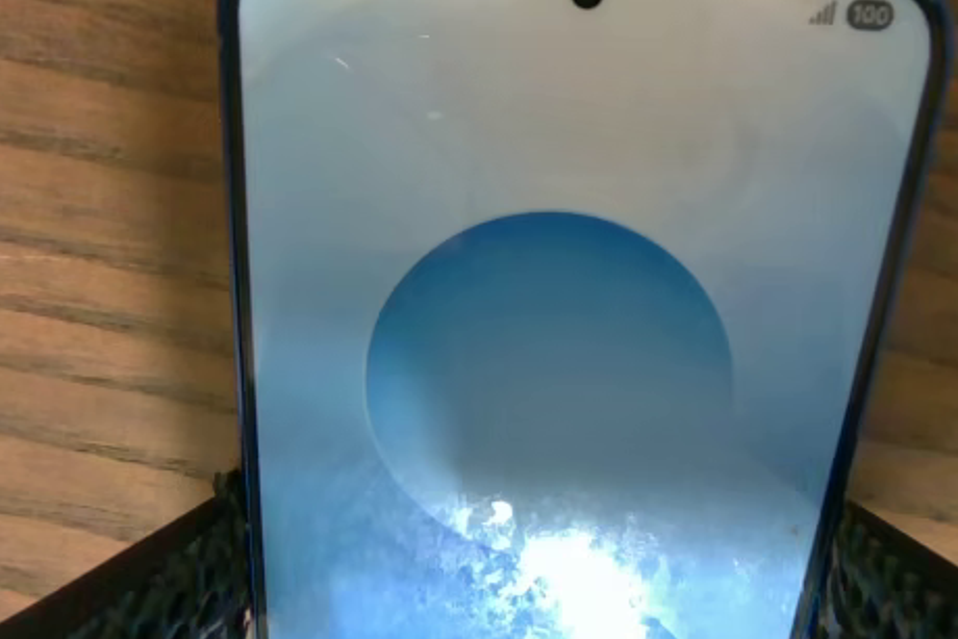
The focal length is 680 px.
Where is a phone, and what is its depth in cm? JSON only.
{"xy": [577, 132], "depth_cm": 6.8}
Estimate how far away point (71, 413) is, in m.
0.09
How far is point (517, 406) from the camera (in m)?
0.08
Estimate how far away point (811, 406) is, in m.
0.08
